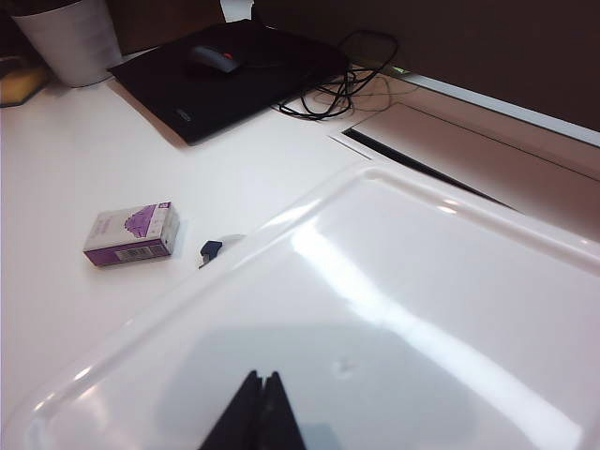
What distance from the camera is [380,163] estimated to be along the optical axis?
459 mm

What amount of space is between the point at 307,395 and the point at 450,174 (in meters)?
0.26

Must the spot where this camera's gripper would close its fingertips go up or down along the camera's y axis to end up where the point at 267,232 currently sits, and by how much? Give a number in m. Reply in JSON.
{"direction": "up", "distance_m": 0.029}

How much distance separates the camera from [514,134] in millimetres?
462

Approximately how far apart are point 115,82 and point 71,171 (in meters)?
0.28

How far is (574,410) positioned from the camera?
0.24m

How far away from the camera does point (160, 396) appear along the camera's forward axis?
0.30m

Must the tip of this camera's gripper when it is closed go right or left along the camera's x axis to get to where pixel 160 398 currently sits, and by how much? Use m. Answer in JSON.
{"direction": "left", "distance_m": 0.091}

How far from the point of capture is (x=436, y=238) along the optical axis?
36.4cm

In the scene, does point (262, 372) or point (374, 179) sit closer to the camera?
point (262, 372)

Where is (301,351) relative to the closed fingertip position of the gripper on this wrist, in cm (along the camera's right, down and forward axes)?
(0.6, 5.3, 20.6)

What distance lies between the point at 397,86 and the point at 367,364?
1.366 ft

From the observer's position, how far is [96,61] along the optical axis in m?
0.76

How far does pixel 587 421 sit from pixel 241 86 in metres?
0.54

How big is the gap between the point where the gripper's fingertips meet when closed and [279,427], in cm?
1.7

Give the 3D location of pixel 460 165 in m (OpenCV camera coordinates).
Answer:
(0.159, -0.060, 0.438)

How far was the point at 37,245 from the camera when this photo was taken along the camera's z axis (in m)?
0.45

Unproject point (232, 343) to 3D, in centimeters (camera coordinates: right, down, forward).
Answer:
(-5.5, 9.0, 31.9)

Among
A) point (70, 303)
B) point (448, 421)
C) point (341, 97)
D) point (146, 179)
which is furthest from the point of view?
point (341, 97)

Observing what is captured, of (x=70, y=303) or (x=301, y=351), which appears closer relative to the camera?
(x=301, y=351)

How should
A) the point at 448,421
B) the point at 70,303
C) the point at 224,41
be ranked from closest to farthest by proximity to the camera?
1. the point at 448,421
2. the point at 70,303
3. the point at 224,41

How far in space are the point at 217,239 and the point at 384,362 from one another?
20.3cm

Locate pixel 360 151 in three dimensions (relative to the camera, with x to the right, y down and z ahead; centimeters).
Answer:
(6.3, -8.2, 48.3)

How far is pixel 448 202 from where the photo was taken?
15.45 inches

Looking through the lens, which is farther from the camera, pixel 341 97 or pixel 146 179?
pixel 341 97

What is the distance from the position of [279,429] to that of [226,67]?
625mm

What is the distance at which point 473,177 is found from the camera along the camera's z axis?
0.42 m
